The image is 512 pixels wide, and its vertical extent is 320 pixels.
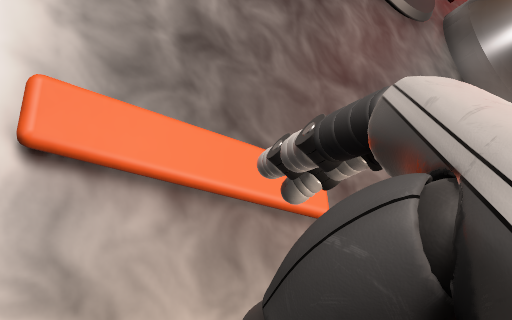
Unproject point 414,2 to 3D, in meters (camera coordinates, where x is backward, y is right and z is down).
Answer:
(-0.751, 0.253, -0.252)

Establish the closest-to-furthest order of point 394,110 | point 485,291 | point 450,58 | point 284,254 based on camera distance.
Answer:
point 485,291 → point 394,110 → point 284,254 → point 450,58

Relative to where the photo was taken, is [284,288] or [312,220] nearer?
[284,288]

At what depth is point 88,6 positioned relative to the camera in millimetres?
352

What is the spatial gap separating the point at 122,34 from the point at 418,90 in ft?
0.973

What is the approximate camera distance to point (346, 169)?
7.74 inches

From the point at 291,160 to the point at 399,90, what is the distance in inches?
2.69

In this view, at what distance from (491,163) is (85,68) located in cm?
30.4

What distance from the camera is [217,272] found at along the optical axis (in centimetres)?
33.2

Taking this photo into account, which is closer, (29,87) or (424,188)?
(424,188)

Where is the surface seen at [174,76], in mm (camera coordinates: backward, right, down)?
(-380, -66, -68)

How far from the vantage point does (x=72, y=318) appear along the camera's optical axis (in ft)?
0.849

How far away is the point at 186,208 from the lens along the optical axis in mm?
337

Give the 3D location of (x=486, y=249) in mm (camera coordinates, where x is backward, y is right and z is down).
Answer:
(-67, 33, 13)

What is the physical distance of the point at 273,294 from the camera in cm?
9.9

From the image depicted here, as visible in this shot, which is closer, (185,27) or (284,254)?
(284,254)

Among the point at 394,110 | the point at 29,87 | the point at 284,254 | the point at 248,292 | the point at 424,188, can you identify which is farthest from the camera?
the point at 284,254

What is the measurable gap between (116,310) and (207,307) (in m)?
0.064

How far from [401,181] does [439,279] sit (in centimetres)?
1.9

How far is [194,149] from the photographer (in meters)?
0.342

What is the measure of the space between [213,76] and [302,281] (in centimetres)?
33.6

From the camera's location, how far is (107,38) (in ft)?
1.154

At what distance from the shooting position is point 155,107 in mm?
355
